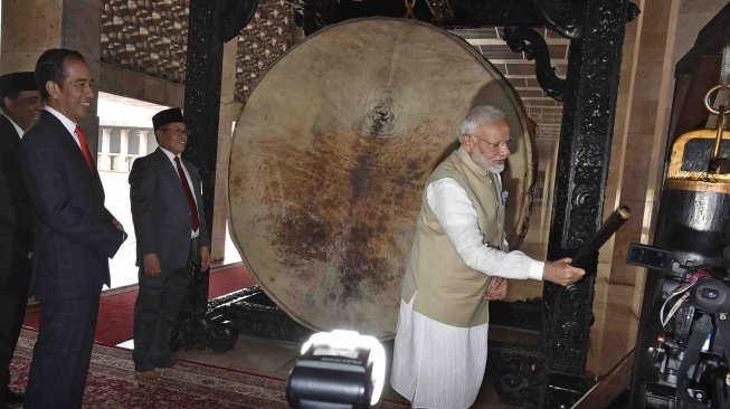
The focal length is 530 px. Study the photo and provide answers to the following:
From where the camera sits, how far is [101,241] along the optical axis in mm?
1854

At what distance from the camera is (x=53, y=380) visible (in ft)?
6.03

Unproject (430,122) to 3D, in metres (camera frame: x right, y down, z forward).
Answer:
(0.33, -0.41, 2.62)

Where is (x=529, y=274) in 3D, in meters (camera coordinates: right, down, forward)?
(0.48, 0.20, 1.54)

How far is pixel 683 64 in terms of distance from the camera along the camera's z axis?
3.36m

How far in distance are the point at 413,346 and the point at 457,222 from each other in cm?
48

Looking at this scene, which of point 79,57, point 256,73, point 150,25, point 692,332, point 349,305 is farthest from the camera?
point 256,73

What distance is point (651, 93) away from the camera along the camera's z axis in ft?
18.2

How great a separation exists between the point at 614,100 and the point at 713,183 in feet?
4.38

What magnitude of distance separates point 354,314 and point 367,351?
2.20 meters

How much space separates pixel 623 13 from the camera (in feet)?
7.77

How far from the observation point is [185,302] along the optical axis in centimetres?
317

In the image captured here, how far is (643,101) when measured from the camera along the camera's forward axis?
5566mm

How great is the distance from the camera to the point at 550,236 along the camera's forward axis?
258 cm

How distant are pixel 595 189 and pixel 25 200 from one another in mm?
2503

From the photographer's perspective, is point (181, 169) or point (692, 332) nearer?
point (692, 332)

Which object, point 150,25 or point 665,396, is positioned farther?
point 150,25

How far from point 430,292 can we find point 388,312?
41.4 inches

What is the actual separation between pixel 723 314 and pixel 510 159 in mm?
1377

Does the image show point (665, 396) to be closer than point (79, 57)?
Yes

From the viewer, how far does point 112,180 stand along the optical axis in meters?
14.6

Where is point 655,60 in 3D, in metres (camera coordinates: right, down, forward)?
(3.00, -1.48, 5.46)

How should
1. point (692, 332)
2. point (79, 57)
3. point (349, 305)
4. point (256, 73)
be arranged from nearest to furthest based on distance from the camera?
1. point (692, 332)
2. point (79, 57)
3. point (349, 305)
4. point (256, 73)
